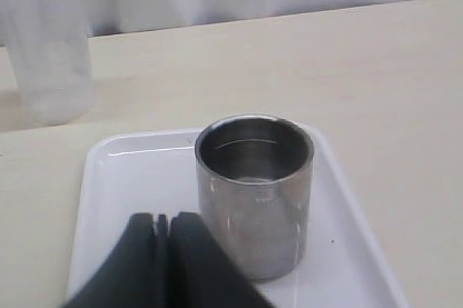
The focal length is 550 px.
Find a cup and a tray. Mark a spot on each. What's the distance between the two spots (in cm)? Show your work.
Cup: at (254, 196), depth: about 30.4 cm
Tray: at (353, 257), depth: about 34.6 cm
Difference across the image: about 8.1 cm
Depth difference = 34.6 - 30.4 = 4.2 cm
Total distance = sqrt(difference across the image^2 + depth difference^2) = sqrt(8.1^2 + 4.2^2) = 9.1 cm
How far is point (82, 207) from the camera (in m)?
0.397
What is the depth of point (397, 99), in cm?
50.0
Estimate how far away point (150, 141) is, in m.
0.463
